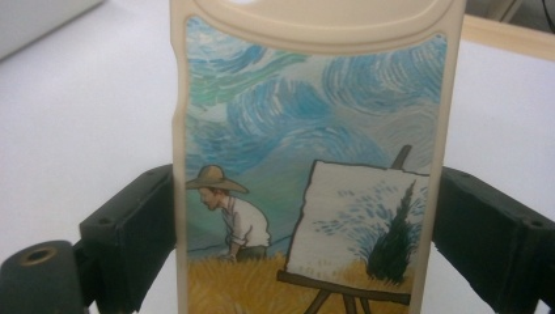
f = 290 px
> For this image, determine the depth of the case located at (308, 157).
7.1 centimeters
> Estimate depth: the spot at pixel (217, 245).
7.8 centimeters
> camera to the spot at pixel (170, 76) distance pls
27.8 centimeters
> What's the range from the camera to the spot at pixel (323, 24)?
6.6 centimeters
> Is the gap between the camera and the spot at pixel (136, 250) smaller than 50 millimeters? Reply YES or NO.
NO
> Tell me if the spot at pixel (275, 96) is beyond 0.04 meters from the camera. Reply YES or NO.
YES
